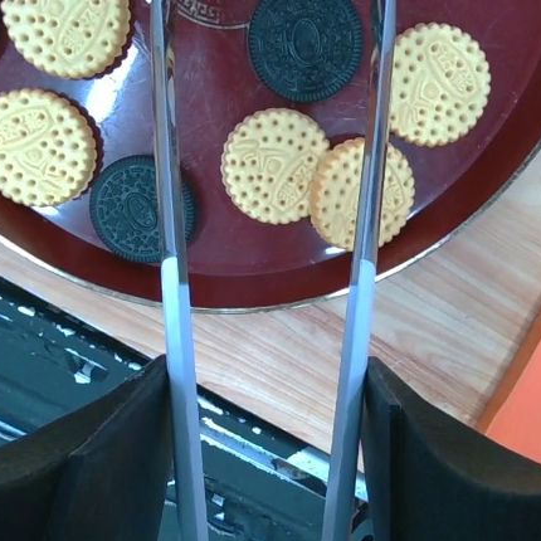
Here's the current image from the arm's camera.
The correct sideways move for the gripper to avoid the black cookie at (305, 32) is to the left.
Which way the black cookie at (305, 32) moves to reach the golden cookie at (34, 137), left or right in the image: left.
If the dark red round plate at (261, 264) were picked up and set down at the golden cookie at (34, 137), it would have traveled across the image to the left.
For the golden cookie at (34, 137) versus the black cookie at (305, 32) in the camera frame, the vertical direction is down.
